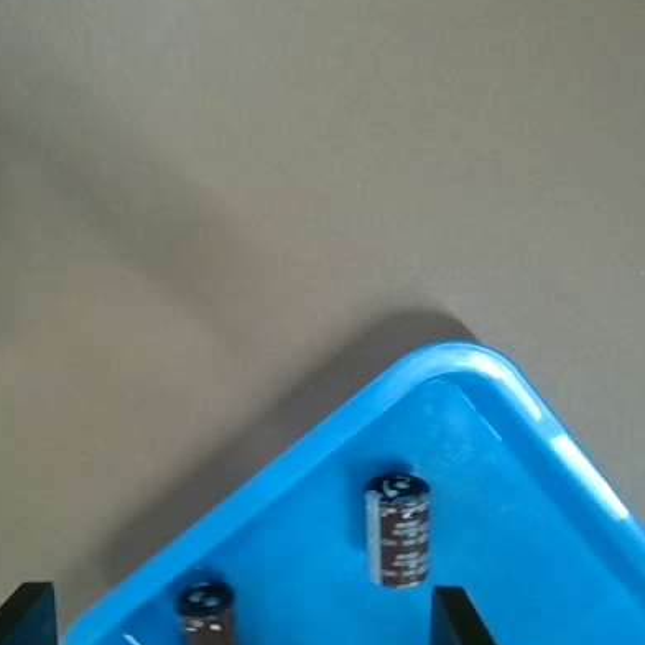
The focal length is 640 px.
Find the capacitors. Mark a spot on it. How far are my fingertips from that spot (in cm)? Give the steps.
Where the fingertips would meet: pixel (243, 620), depth ≈ 16.4 cm
Capacitors: pixel (402, 528), depth ≈ 28.7 cm
Ahead = object depth − fingertip depth = 28.7 − 16.4 = 12.3 cm
Right of the fingertips ≈ 6.4 cm
Down from the fingertips ≈ 0.5 cm
Straight-line distance = √(ahead² + right² + down²) = √(12.3² + 6.4² + 0.5²) = 13.9 cm
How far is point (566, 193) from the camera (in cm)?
27.7
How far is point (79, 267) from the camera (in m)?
0.28
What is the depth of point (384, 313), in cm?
29.1
